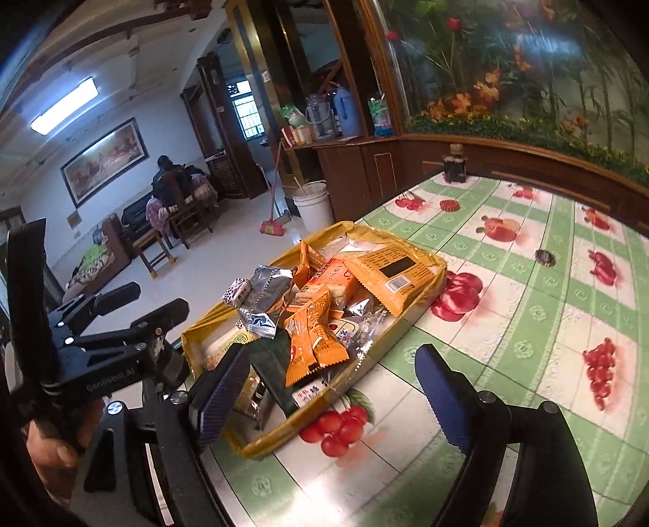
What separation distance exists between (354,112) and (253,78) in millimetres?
1161

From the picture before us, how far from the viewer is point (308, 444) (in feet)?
0.606

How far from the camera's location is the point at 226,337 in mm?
306

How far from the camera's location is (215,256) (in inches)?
92.40

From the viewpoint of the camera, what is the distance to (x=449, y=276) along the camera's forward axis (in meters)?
0.300

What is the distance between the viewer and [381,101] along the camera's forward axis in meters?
1.181

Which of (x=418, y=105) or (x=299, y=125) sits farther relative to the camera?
(x=299, y=125)

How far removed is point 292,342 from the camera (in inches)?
8.52

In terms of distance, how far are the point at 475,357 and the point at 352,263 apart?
16.2 cm

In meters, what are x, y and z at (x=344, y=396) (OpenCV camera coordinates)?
(0.012, 0.110, 0.216)

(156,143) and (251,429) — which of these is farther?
(156,143)

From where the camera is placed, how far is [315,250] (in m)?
0.370

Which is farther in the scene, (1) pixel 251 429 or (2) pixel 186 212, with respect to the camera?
(2) pixel 186 212

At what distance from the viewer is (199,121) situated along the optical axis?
3.541m

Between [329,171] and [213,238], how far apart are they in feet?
5.927

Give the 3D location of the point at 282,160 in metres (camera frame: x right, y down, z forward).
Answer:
(-0.454, -1.107, 2.108)

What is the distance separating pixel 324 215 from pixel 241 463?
1929mm

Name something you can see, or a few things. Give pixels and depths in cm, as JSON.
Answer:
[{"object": "yellow foil snack tray", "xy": [436, 265], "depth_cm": 28.2}]
